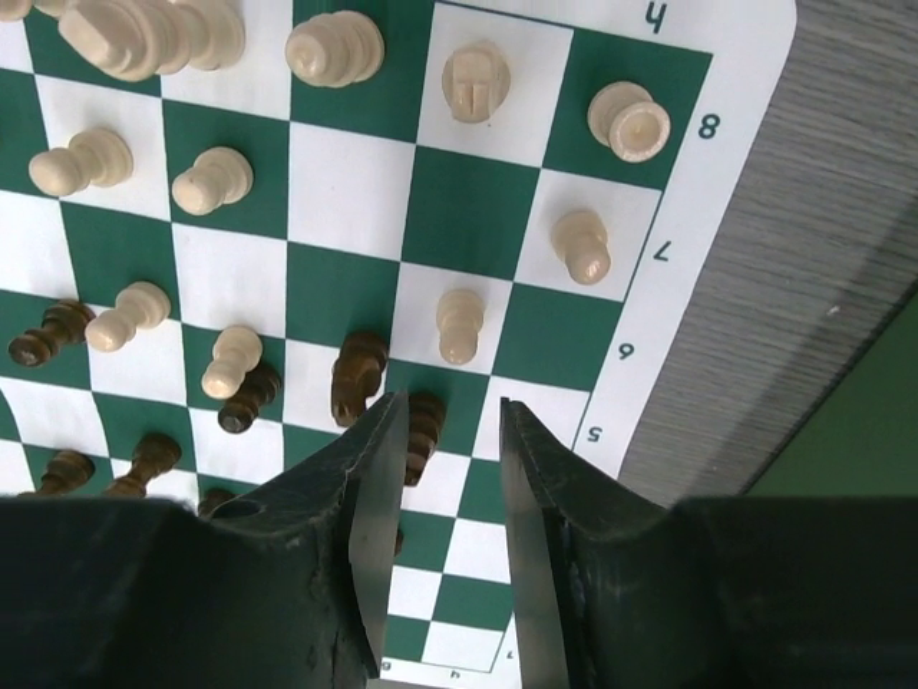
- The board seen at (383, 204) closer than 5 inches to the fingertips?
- Yes
